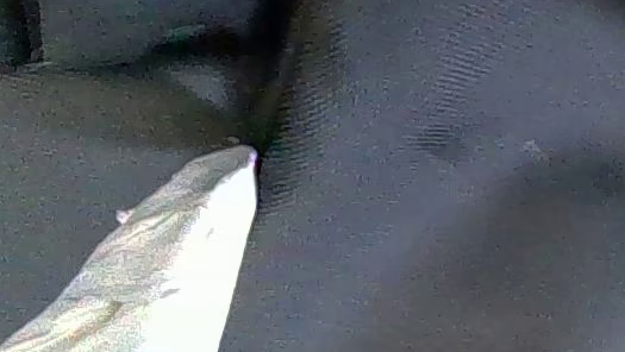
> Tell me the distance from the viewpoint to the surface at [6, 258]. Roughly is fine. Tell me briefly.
Around 18 cm.
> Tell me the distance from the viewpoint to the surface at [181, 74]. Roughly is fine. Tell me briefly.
Around 16 cm.
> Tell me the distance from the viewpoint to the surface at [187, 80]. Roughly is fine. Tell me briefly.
Around 16 cm.
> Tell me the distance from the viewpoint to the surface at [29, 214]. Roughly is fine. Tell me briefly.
Around 17 cm.
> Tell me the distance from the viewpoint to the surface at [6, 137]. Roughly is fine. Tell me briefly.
Around 17 cm.
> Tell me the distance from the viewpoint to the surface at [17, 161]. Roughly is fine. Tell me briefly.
Around 17 cm.
